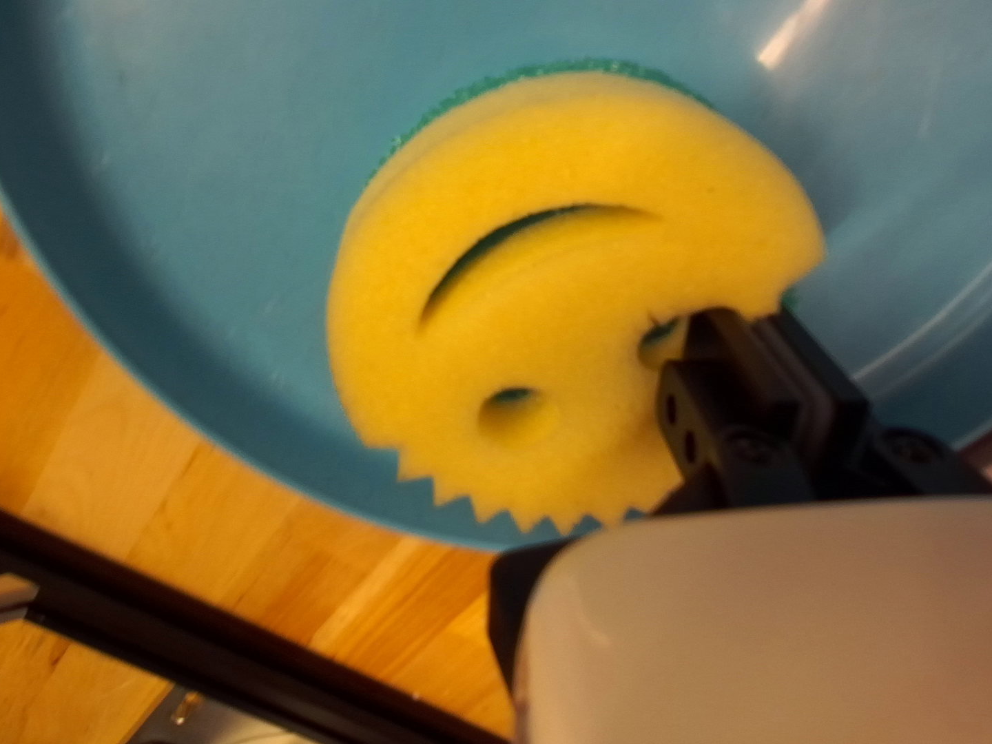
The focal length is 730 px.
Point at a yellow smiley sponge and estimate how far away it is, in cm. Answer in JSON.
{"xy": [578, 213], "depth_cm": 13.9}
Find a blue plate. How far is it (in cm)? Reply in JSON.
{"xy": [182, 122], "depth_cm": 16.5}
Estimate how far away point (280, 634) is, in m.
0.265
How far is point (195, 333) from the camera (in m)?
0.187
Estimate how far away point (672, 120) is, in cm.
12.4
